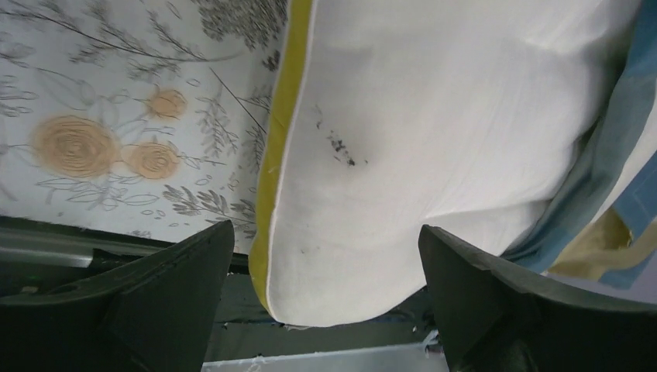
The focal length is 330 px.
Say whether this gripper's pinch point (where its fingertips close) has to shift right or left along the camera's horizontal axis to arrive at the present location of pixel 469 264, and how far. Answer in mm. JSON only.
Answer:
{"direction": "right", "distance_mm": 42}

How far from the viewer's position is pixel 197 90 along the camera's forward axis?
203mm

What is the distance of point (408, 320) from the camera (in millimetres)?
509

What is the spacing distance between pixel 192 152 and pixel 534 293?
20.8cm

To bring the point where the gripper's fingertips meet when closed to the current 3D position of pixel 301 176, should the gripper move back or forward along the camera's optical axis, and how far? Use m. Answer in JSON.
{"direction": "forward", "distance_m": 0.037}

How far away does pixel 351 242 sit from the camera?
21.4 centimetres

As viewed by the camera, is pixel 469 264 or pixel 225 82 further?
pixel 225 82

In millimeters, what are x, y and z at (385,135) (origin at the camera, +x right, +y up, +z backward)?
(28, 27, -168)

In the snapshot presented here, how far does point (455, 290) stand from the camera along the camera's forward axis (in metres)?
0.105

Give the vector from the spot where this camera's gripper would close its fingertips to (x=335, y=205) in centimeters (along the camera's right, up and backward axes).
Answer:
(0.5, 0.9, -4.5)

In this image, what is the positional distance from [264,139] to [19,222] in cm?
15.5

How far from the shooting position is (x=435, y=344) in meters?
0.618

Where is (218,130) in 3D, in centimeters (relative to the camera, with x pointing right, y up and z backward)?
(-7.5, 3.9, -22.2)

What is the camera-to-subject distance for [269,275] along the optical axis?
9.19 inches

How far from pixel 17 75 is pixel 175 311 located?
157 millimetres

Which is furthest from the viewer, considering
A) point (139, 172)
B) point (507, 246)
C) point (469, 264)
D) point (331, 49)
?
point (507, 246)

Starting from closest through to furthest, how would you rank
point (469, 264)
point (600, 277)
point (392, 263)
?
1. point (469, 264)
2. point (392, 263)
3. point (600, 277)

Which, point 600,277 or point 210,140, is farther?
point 600,277

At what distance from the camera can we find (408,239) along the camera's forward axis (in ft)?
0.769

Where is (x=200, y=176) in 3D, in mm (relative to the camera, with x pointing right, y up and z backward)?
(-91, 9, -233)

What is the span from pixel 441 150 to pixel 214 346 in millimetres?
291

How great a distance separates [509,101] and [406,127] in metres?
0.073

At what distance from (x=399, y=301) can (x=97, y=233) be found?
0.230m

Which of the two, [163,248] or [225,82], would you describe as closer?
[225,82]

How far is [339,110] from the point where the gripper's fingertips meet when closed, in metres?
0.059

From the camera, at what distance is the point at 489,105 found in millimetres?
182

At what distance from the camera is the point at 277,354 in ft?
1.296
